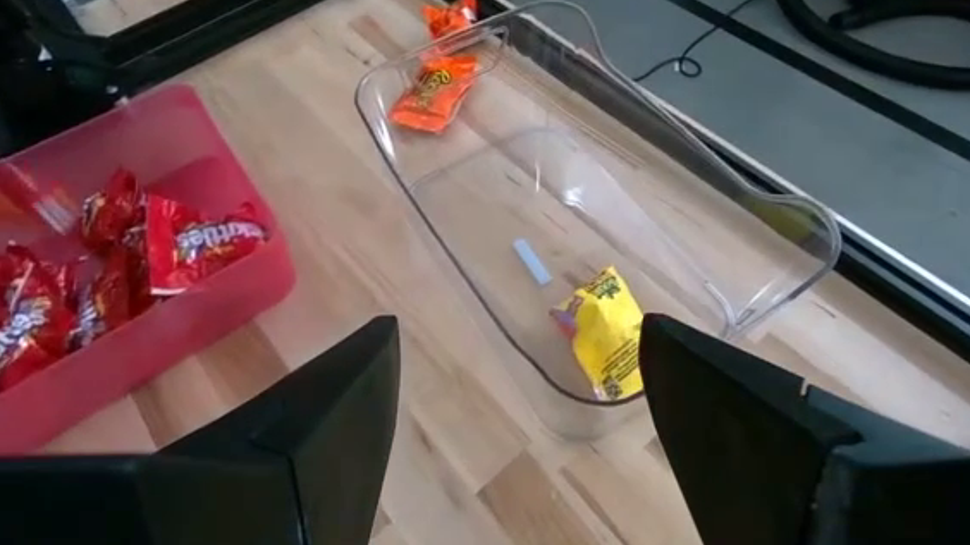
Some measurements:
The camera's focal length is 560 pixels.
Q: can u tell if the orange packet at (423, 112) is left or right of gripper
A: Horizontally, the orange packet at (423, 112) is offset from the gripper to the left.
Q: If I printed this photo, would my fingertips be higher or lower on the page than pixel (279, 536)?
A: In the photo, the fingertips appear higher than pixel (279, 536).
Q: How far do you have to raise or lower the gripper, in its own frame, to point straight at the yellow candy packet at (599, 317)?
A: In the tool frame, the vertical correction needed to align with the yellow candy packet at (599, 317) is 4.1 inches down.
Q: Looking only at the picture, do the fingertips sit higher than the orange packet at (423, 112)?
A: No.
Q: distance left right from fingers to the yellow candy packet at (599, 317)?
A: In the left-right direction, the yellow candy packet at (599, 317) is displaced from the claw by 2.5 inches to the right.
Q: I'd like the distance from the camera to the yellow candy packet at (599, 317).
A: The yellow candy packet at (599, 317) lies at roughly 13.1 inches from the camera.
